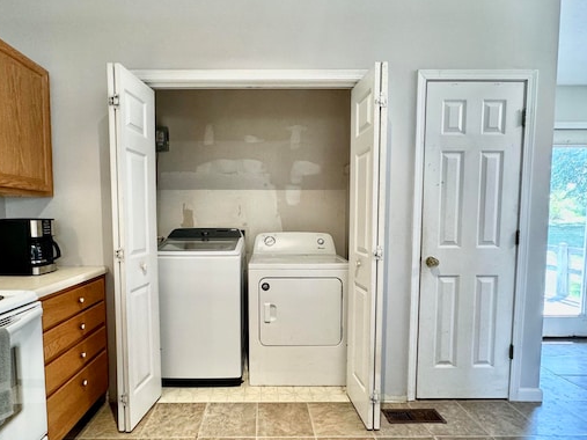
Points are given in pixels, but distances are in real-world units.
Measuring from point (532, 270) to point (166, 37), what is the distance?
2796mm

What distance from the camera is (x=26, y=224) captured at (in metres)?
1.71

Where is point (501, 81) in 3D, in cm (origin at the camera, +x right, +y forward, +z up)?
(130, 227, 86)

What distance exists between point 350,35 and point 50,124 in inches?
78.5

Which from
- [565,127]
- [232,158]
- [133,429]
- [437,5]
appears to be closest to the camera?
[133,429]

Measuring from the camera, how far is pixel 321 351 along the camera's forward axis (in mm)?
2378

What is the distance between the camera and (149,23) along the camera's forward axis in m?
2.06

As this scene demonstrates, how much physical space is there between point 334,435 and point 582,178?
3.73 meters

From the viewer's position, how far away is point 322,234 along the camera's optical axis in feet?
9.36

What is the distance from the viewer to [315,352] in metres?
2.38

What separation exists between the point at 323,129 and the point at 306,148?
0.24 m

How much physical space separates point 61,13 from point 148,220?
4.62 feet

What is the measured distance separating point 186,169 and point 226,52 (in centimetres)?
117

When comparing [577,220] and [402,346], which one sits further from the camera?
[577,220]

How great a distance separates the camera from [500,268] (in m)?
2.29

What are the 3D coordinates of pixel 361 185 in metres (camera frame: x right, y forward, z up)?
(0.41, 2.09, 0.20)

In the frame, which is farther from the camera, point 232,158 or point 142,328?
point 232,158

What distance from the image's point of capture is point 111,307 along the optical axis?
6.79 ft

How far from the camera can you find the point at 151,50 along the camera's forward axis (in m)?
2.07

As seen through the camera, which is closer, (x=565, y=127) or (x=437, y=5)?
(x=437, y=5)

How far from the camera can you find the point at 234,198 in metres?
3.01

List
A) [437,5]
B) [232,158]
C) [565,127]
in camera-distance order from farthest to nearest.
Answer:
[565,127]
[232,158]
[437,5]

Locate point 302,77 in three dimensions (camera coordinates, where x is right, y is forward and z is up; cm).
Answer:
(4, 213, 89)
